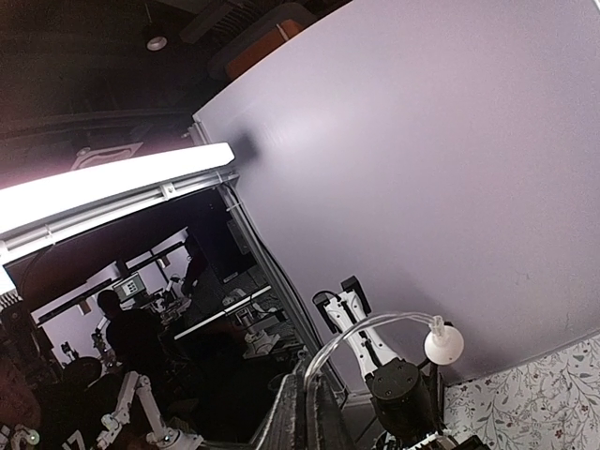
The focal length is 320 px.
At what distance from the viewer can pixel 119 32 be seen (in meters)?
1.817

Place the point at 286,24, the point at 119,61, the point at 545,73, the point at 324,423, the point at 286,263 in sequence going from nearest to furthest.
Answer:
the point at 324,423, the point at 545,73, the point at 286,263, the point at 119,61, the point at 286,24

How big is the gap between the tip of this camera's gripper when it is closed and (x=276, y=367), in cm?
142.5

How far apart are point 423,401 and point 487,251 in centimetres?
45.7

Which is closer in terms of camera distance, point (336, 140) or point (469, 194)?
point (469, 194)

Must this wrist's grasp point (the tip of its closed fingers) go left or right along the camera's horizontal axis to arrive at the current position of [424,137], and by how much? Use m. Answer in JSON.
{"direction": "right", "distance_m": 0.255}

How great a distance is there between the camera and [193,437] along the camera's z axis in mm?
890

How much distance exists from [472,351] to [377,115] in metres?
0.633

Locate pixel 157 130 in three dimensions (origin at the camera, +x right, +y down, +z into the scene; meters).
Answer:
(-1.803, -1.158, 3.629)

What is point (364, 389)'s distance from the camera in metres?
0.847

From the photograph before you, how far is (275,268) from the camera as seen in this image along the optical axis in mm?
829

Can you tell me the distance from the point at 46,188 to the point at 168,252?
145.61 inches

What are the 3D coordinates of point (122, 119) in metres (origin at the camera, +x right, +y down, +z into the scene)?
(-1.825, -1.054, 2.790)

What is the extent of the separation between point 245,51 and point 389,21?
93.52 inches

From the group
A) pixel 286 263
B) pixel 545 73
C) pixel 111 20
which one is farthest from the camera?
pixel 111 20

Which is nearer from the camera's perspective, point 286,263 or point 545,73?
point 545,73

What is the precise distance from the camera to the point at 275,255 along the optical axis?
2.739 feet

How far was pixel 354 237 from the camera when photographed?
74.2 cm

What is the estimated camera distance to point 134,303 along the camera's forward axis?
10.152ft

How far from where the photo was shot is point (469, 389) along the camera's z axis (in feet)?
2.101

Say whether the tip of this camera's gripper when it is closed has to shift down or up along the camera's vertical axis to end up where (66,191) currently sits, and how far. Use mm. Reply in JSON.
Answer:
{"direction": "up", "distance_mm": 96}

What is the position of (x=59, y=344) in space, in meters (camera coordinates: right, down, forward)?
(-2.267, 1.138, 2.247)

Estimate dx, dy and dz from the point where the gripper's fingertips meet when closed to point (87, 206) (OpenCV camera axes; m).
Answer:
(-0.319, -0.077, 0.309)

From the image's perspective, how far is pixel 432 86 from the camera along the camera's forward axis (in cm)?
58.1

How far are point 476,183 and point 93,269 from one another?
3723 mm

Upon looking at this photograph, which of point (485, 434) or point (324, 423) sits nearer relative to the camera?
point (324, 423)

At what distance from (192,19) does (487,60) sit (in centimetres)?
249.2
